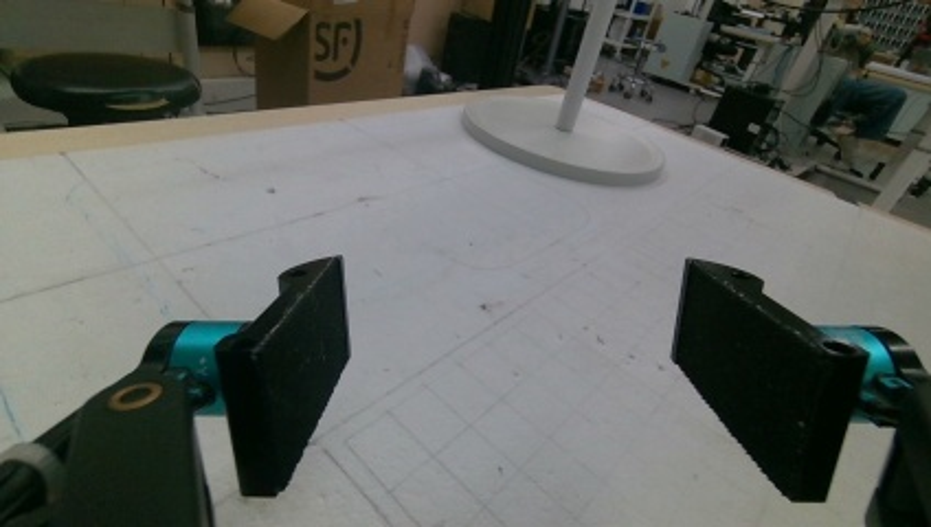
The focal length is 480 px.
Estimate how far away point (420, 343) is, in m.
0.207
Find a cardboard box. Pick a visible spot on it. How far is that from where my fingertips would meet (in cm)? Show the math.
Where the fingertips would meet: at (506, 295), depth: about 11.4 cm
Cardboard box: at (330, 42), depth: about 165.2 cm
Ahead = object depth - fingertip depth = 165.2 - 11.4 = 153.8 cm
Right of the fingertips: about -48.1 cm
Down from the fingertips: about -77.7 cm
Total distance = sqrt(ahead^2 + right^2 + down^2) = sqrt(153.8^2 + (-48.1)^2 + (-77.7)^2) = 178.9 cm
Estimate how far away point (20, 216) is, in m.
0.223
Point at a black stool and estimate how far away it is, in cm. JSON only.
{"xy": [104, 88], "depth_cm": 89.4}
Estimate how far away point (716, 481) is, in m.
0.178
